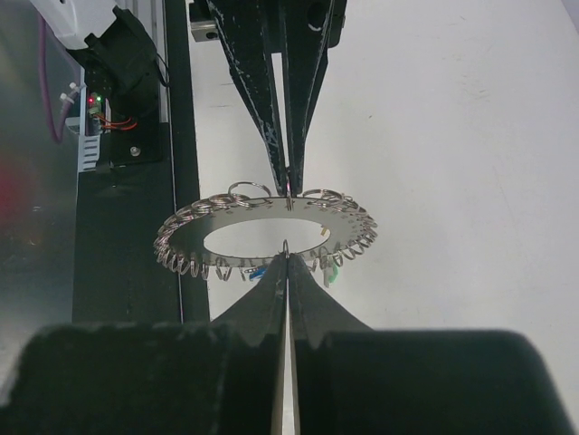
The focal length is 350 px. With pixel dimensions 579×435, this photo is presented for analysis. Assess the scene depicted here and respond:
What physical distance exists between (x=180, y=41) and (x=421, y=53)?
408 millimetres

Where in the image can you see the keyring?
[188,237]

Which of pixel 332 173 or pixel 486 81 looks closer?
pixel 332 173

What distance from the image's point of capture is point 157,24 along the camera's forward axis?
22.98 inches

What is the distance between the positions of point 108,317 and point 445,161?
518 millimetres

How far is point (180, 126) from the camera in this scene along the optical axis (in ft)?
1.727

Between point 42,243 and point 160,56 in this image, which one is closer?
point 42,243

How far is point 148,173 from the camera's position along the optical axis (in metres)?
0.492

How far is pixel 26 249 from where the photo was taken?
1.472 ft

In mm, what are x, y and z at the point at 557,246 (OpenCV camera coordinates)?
(388, 34, 508)

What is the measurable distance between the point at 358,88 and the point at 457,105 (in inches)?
6.48

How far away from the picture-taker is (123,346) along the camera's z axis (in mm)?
32

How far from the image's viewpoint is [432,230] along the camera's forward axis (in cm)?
50.2

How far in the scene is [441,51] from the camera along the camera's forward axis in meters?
0.608

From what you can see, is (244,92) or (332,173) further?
(332,173)

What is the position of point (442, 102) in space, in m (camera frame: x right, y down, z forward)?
(0.249, -0.195, 0.573)

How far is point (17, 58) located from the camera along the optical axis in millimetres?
544

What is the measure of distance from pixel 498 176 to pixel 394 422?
0.603m
